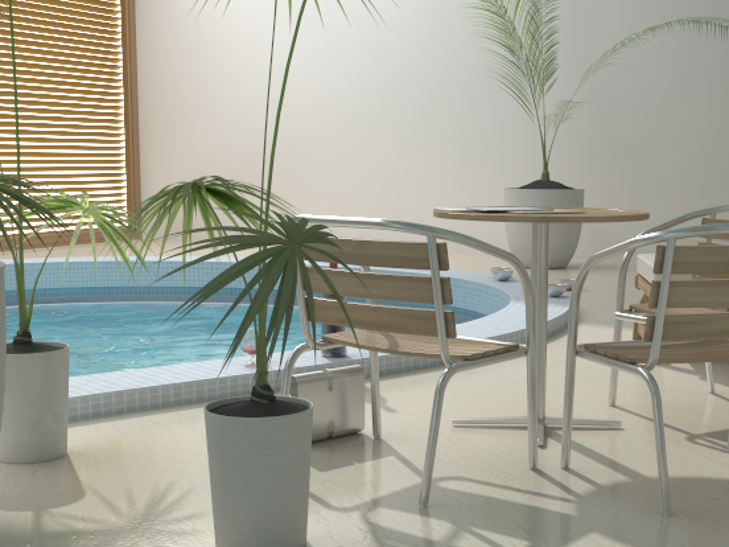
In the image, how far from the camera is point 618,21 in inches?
396

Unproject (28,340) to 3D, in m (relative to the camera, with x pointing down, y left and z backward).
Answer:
(0.20, 0.98, -3.51)

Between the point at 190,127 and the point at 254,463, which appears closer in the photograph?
the point at 254,463

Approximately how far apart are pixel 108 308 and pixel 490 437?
5.76 meters

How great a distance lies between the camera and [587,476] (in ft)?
10.7

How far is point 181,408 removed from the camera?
4.19 meters

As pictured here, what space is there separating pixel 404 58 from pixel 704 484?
328 inches

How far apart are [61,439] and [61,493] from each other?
395 mm

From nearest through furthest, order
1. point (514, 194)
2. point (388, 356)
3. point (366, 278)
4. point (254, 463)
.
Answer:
point (254, 463) → point (366, 278) → point (388, 356) → point (514, 194)

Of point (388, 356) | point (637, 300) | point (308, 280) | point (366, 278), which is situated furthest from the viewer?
point (637, 300)

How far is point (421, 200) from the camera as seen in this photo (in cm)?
1111

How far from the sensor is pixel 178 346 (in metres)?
7.18

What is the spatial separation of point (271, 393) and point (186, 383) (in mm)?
1666

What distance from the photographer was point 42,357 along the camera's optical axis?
3.43m

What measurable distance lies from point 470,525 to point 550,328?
10.3 ft

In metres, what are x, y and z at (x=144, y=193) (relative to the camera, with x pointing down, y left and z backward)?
(-0.84, 2.31, -12.65)

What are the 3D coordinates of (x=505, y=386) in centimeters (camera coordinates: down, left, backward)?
(44, -55, -457)

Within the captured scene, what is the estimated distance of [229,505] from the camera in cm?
261

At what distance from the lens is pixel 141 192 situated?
12.7 metres

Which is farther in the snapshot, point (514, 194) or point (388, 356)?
point (514, 194)

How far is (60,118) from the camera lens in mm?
11918

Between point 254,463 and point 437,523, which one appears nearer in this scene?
point 254,463

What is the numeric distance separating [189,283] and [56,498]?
6221mm
